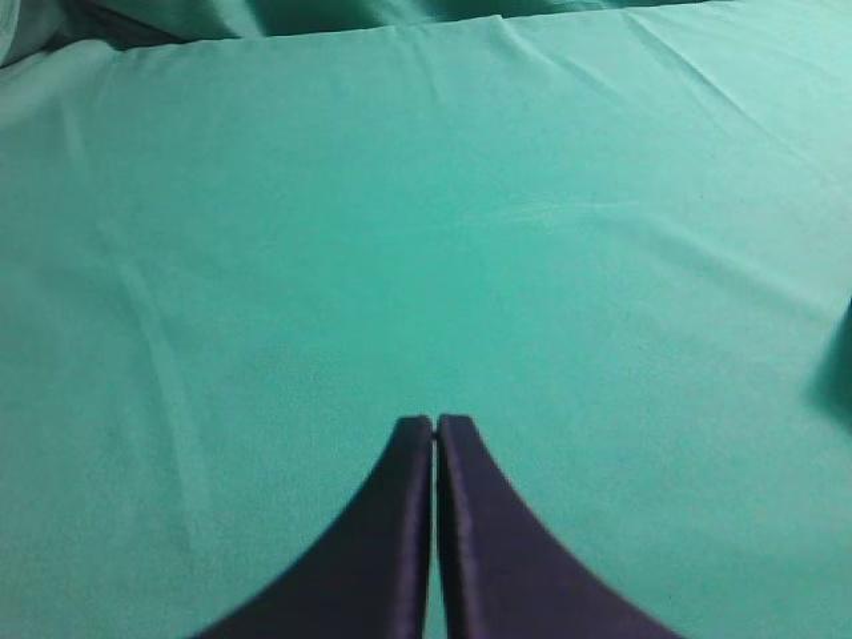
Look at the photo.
The along-axis distance from the fingertips to the green cloth near <566, 229> works out to 26.4 cm.
The side of the gripper that the green cloth near <566, 229> is on is the right.
